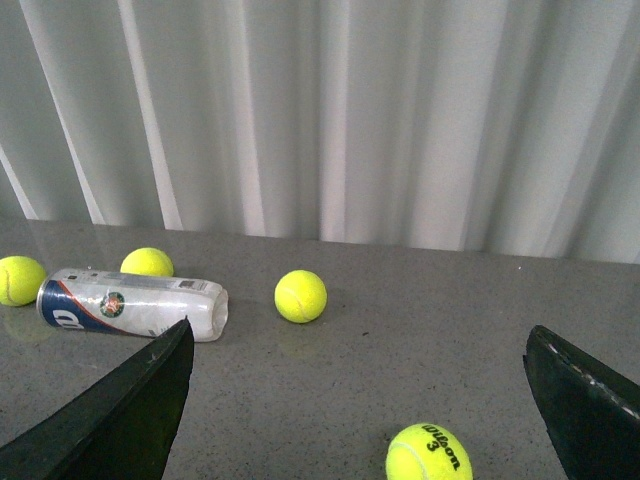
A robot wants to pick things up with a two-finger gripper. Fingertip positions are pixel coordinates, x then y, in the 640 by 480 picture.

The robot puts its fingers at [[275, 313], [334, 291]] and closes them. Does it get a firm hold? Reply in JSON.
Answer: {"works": true}

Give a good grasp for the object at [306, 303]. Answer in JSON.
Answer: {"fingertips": [[267, 297], [333, 294]]}

